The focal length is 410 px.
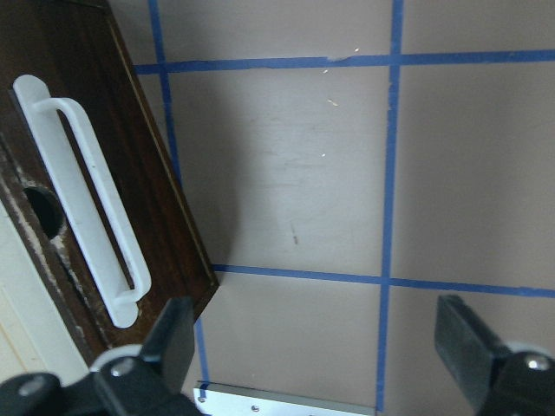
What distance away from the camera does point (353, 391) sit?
1.708 ft

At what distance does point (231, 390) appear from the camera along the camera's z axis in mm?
547

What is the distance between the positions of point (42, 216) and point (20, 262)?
3.5 cm

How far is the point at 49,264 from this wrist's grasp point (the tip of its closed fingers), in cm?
21.2

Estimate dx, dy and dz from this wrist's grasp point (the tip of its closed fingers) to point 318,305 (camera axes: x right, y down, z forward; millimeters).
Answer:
(30, 80, 328)

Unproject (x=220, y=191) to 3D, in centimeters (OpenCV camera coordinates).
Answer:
(-7.2, -1.8, 46.1)

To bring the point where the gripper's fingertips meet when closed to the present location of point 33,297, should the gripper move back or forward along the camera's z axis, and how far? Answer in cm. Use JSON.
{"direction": "forward", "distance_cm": 11.2}

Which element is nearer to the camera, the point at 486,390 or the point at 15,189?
the point at 486,390

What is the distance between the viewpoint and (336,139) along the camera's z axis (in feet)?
1.36

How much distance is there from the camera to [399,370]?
49.5 centimetres

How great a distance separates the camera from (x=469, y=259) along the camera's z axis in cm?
42.9

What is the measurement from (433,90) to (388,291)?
22.2 centimetres

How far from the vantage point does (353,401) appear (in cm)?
52.6

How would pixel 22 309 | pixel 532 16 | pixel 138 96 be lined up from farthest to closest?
pixel 138 96
pixel 532 16
pixel 22 309

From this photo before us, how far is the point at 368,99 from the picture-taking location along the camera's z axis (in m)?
0.39

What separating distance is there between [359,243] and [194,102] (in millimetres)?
234

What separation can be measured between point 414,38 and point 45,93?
12.22 inches

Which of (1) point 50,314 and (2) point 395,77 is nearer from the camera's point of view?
(1) point 50,314

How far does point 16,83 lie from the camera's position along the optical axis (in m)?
0.28

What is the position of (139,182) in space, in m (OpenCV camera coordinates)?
(-0.142, -0.024, 0.398)

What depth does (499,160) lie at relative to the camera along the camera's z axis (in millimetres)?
388

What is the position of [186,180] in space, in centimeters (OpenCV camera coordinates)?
(-11.2, -3.0, 46.4)

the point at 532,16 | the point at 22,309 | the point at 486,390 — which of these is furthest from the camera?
the point at 532,16

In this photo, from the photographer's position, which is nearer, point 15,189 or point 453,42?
point 15,189

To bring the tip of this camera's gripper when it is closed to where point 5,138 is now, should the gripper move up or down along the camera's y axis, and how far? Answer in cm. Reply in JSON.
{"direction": "up", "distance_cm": 8.4}

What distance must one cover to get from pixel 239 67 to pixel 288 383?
15.75 inches

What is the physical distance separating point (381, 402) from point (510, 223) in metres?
0.28
